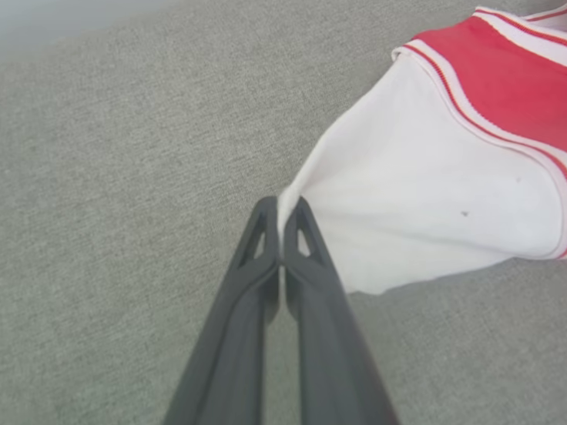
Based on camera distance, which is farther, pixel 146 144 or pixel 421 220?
pixel 146 144

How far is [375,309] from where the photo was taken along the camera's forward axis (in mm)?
169

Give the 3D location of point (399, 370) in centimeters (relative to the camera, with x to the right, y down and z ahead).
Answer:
(4.9, 6.6, 16.1)

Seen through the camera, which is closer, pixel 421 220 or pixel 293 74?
pixel 421 220

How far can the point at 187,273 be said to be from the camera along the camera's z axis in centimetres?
17.8

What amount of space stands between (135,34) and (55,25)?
7.74 inches

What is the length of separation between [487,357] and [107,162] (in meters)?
0.21

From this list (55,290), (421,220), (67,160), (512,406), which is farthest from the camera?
(67,160)

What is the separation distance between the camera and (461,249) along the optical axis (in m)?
0.14

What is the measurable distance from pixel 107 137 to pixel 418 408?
20.2cm

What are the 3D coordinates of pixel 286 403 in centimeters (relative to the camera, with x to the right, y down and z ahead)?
(0.1, 7.7, 15.9)

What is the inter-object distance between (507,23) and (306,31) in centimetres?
11.8

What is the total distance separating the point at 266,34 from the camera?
0.777ft

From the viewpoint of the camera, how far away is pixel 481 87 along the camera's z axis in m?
0.18

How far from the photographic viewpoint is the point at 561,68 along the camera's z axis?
0.617 ft

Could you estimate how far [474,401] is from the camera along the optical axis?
0.16 metres

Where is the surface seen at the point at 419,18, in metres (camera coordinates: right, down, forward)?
(0.090, -0.128, 0.234)

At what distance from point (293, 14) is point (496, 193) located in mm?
181

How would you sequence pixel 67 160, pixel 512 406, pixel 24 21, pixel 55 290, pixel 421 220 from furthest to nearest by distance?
pixel 24 21
pixel 67 160
pixel 55 290
pixel 512 406
pixel 421 220

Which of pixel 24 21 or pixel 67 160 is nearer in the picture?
pixel 67 160

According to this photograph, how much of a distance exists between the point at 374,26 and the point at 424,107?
4.07 inches

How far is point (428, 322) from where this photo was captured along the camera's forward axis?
16.7 cm

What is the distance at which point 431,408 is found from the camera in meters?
0.16
